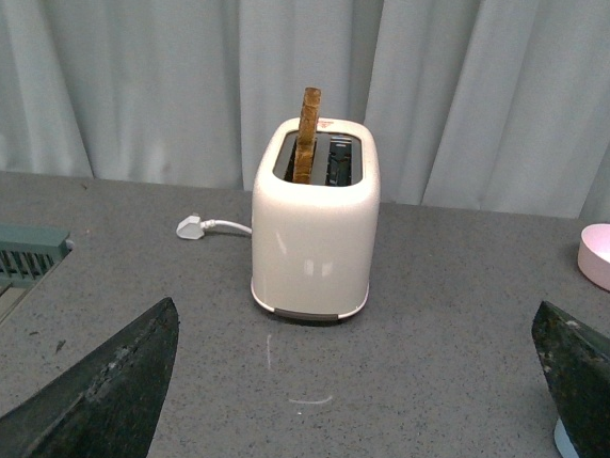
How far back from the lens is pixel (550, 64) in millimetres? 586 mm.
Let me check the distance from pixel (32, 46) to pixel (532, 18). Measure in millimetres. 708 mm.
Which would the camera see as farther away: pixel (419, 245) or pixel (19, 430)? Pixel (419, 245).
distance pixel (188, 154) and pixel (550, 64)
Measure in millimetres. 568 mm.
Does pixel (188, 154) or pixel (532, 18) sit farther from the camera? Pixel (188, 154).
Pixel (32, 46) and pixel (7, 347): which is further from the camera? Pixel (32, 46).
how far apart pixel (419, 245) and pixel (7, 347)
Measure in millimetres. 519 mm.
